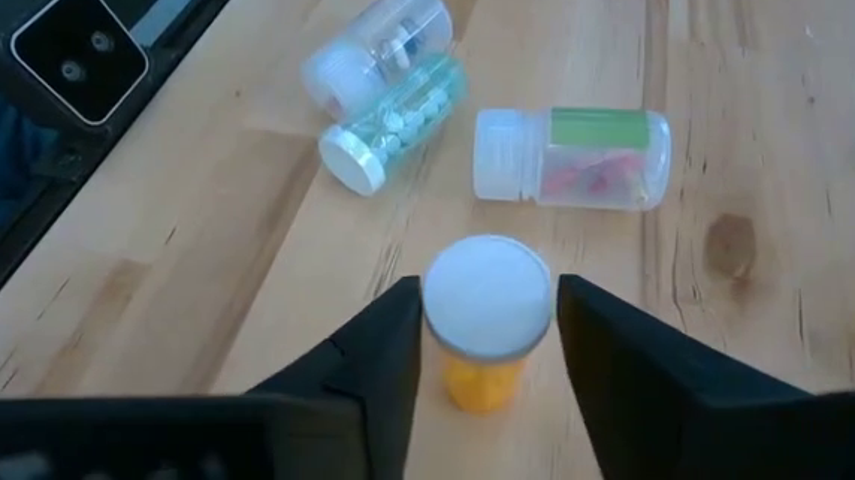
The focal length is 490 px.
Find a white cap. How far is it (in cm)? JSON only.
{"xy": [488, 284], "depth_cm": 9.5}
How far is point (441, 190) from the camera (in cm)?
18.3
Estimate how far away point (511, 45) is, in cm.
22.4
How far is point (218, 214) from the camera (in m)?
0.184
